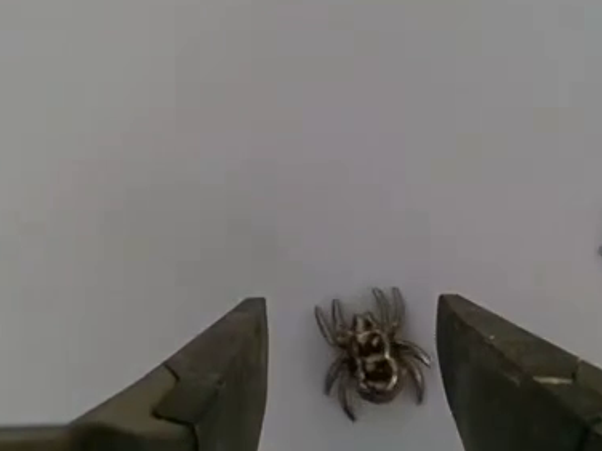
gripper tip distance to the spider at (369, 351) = 1 inch.
